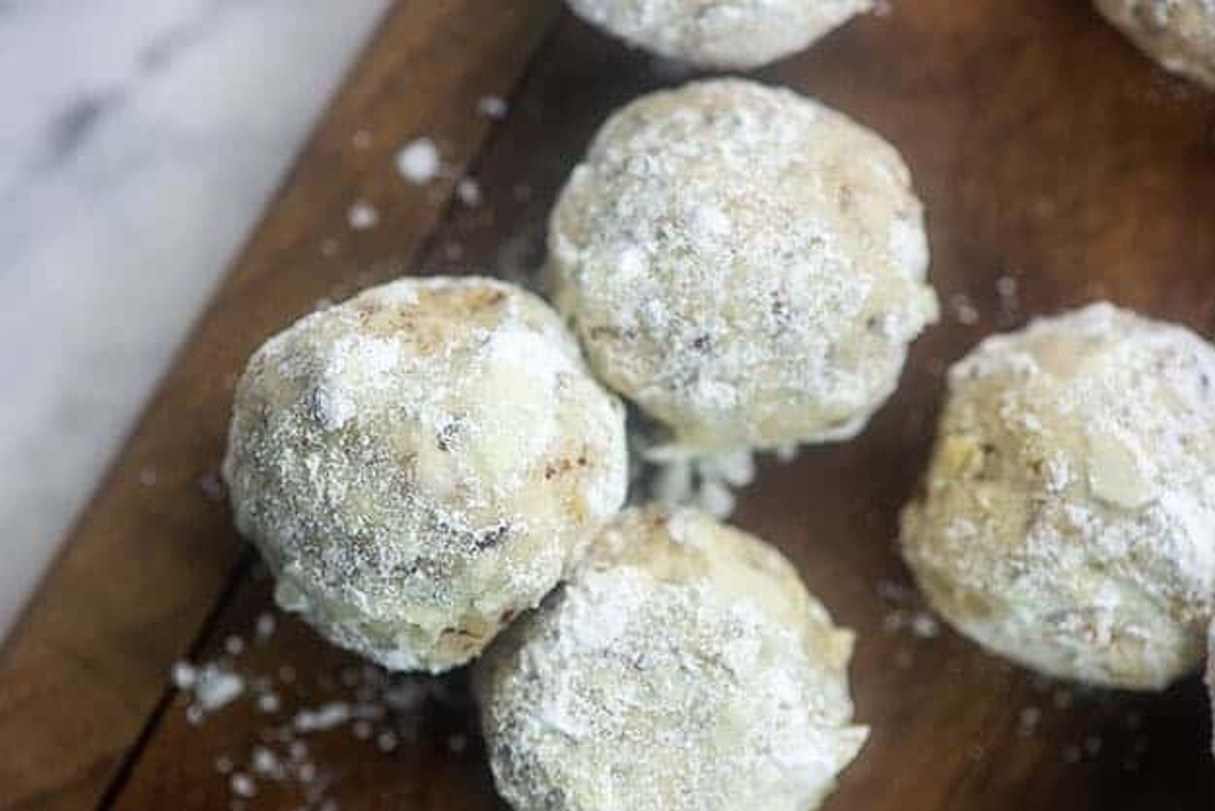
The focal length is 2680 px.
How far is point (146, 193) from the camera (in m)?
0.28
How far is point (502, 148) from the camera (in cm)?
26.9
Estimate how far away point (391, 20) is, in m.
0.27
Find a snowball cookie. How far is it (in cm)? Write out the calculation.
Position in the image: (422, 465)
Edge pixels: (275, 570), (578, 352)
Apparent size = sqrt((578 - 275)^2 + (570 - 352)^2) = 373 px
Physical size ≈ 3.3 cm
Depth = focal length * physical size / apparent size = 2680 * 3.3 / 373 = 23.7 cm
